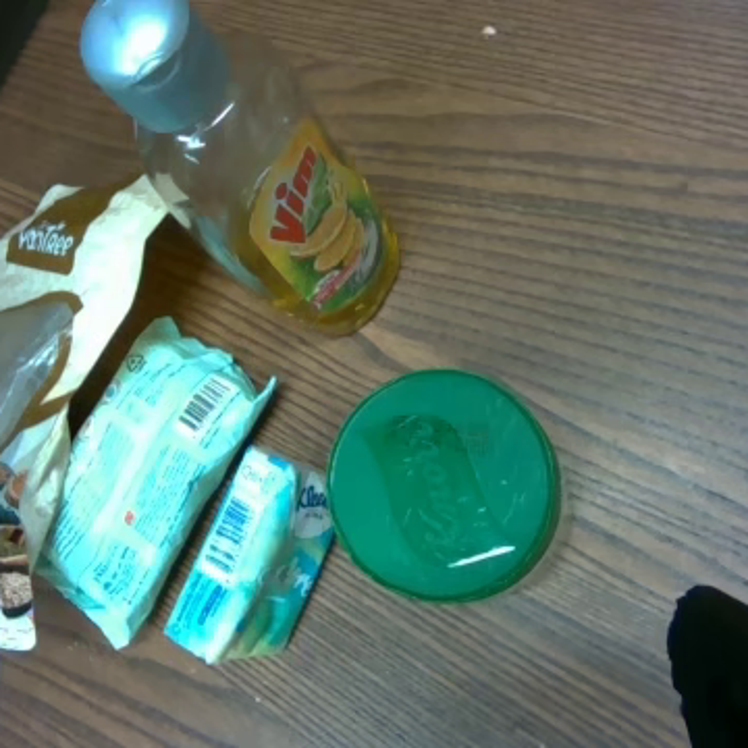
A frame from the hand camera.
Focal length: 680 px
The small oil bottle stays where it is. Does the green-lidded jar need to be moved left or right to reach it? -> Left.
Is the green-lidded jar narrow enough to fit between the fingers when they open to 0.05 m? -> No.
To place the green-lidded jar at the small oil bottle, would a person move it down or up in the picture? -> Up.
